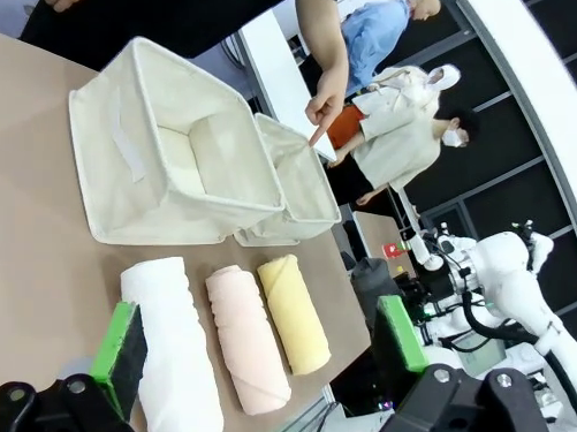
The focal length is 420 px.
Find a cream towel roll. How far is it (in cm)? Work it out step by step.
Pixel: (248, 342)
Edge pixels: (222, 348), (270, 332)
Apparent span = sqrt((270 - 222)**2 + (348 - 332)**2) = 51 px
Physical span ~ 7.1 cm
Distance from the camera = focal length * physical span / apparent span = 420 * 7.1 / 51 = 58.5 cm
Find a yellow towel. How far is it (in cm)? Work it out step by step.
Pixel: (296, 320)
Edge pixels: (274, 261), (315, 370)
Apparent span = sqrt((315 - 274)**2 + (370 - 261)**2) = 116 px
Physical span ~ 20.7 cm
Distance from the camera = focal length * physical span / apparent span = 420 * 20.7 / 116 = 74.9 cm
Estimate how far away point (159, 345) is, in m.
0.407
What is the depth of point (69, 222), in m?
0.441
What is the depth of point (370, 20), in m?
2.084
